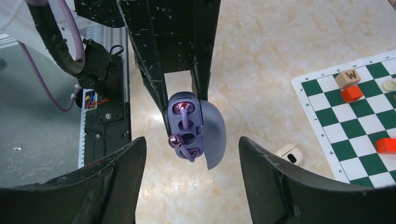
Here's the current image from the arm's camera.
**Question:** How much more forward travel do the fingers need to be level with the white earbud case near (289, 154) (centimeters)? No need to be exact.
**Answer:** 11 centimeters

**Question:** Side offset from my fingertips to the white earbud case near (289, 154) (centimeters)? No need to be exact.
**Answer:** 18 centimeters right

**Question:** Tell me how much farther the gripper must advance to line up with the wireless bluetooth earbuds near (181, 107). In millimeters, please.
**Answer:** 25 millimeters

